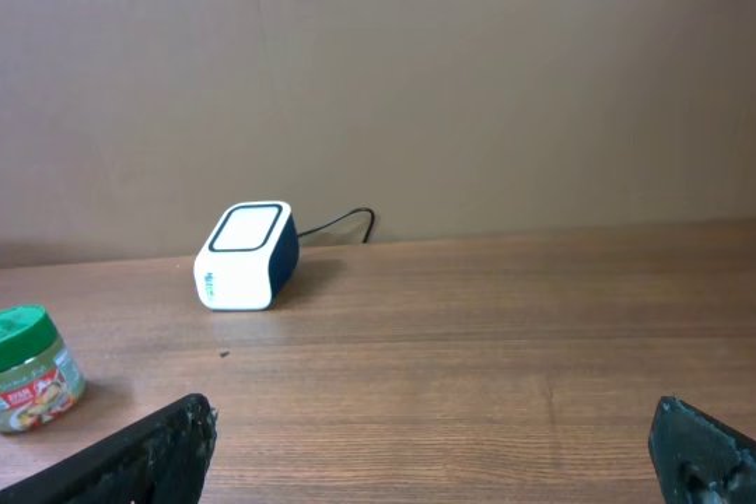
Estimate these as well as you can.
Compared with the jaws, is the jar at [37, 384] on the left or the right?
left

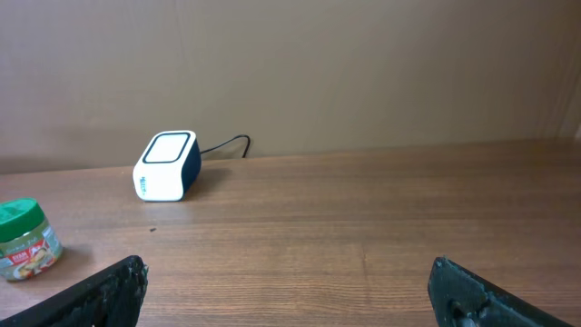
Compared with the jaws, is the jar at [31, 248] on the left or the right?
left

